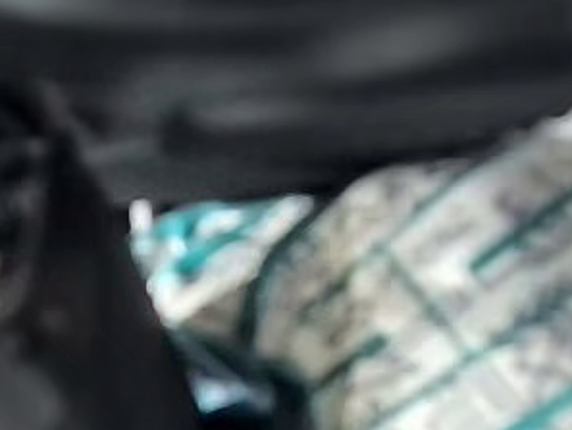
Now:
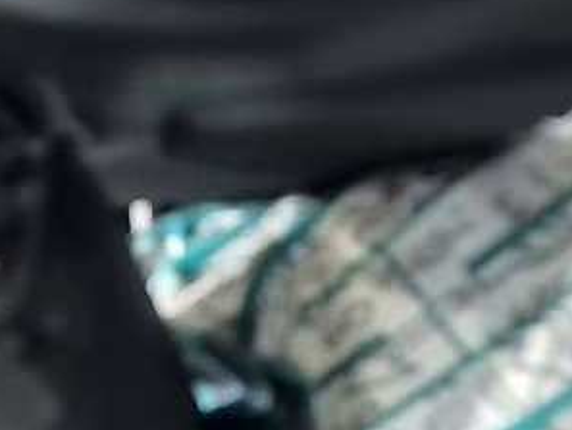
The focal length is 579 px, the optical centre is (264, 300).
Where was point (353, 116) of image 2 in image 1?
on the gripper
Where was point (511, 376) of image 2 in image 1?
moved
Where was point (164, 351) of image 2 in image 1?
on the gripper
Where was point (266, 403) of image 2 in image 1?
moved
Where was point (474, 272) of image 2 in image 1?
moved
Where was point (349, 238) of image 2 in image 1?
moved
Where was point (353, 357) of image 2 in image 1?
moved
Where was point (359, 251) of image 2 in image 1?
moved
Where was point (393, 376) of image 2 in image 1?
moved
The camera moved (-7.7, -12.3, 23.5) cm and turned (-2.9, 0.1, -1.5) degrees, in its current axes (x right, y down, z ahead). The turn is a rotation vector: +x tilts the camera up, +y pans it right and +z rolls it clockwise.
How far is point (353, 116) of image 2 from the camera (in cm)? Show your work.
In image 1: it moves with the camera, so can't triangulate
Depth by eye ≈ 6.5 cm
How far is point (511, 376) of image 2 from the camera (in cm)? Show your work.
In image 1: it moved, so can't triangulate
Depth by eye ≈ 7.5 cm
